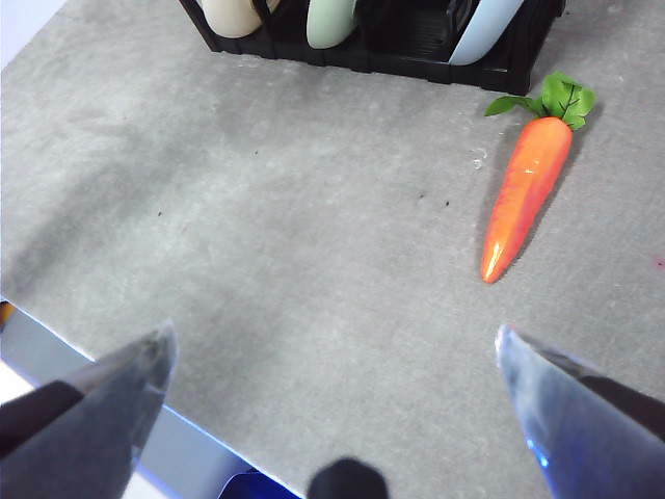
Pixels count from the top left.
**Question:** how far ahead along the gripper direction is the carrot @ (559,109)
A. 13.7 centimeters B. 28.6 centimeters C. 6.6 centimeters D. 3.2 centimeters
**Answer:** B

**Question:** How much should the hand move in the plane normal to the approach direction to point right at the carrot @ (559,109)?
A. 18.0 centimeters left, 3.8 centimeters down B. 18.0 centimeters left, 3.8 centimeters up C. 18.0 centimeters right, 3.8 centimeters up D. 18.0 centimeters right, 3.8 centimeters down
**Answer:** C

